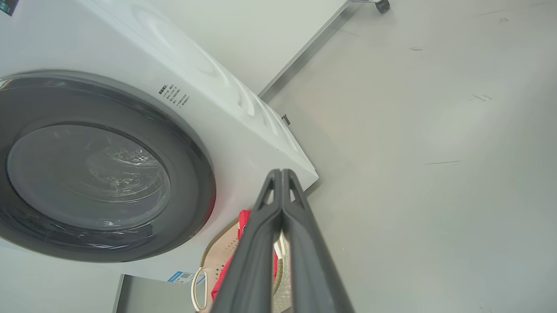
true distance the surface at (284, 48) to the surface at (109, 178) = 82 centimetres
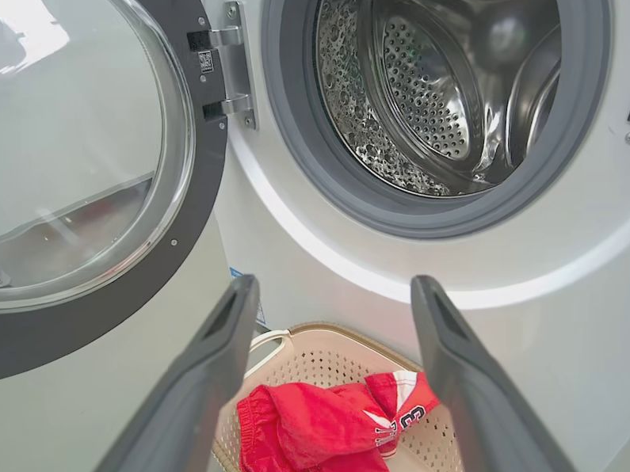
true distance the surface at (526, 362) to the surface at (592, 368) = 5 centimetres
